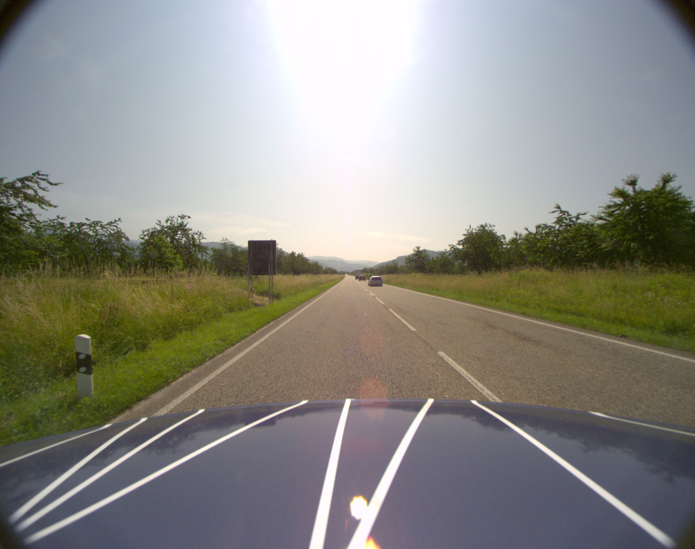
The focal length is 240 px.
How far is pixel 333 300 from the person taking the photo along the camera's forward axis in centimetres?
1638

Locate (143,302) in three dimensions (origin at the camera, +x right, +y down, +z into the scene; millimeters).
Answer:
(-5809, 720, 6898)

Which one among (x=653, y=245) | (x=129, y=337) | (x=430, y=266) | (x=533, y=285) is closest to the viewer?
(x=129, y=337)

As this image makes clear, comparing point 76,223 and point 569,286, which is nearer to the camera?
point 569,286

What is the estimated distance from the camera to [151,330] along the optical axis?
601 centimetres

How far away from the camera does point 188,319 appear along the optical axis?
749 cm

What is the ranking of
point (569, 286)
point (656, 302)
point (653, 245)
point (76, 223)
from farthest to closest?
point (76, 223) → point (653, 245) → point (569, 286) → point (656, 302)

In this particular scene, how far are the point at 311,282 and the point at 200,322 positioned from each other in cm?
2172

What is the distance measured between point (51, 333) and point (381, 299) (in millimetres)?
13819

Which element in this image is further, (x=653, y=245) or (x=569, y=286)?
(x=653, y=245)

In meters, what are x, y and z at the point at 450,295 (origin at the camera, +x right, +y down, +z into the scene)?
(6.70, 1.19, 16.02)

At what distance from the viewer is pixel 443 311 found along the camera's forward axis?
10368mm

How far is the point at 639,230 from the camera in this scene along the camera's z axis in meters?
15.8

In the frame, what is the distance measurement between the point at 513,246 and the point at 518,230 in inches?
312

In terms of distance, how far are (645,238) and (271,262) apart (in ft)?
75.7

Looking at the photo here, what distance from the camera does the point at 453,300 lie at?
1423 centimetres

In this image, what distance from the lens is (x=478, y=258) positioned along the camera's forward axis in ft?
115

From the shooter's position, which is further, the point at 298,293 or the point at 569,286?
the point at 298,293

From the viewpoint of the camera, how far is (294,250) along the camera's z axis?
232 feet

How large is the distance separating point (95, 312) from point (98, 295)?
3.28 ft

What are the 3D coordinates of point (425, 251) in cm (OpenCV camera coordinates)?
(1883, -641, 6034)

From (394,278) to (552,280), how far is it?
110 ft

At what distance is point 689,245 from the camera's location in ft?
46.9
